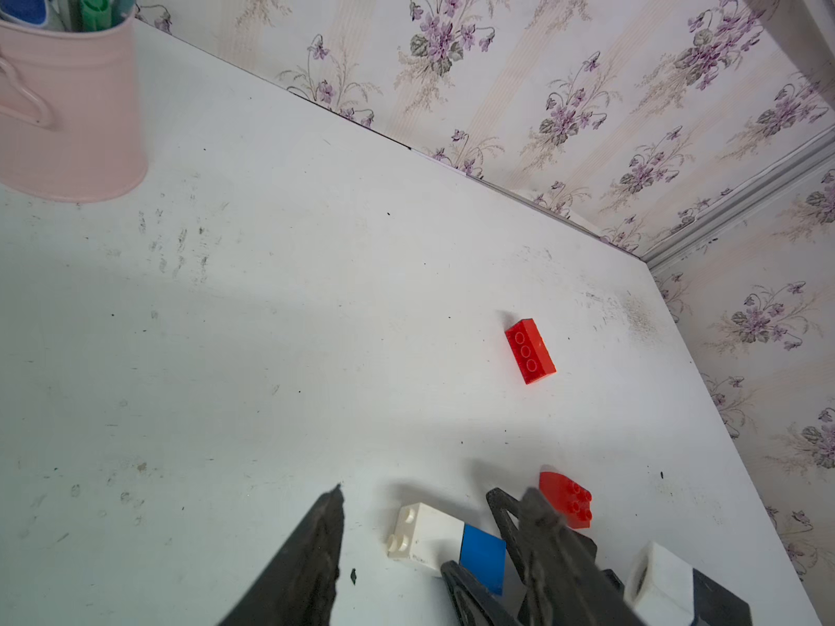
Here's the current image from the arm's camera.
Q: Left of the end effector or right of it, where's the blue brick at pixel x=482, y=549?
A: Right.
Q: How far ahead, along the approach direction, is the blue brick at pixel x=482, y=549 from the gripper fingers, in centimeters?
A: 9.1 centimeters.
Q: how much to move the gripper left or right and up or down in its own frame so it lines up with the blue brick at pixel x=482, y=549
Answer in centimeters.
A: Right: 3.5 centimeters / down: 17.2 centimeters.
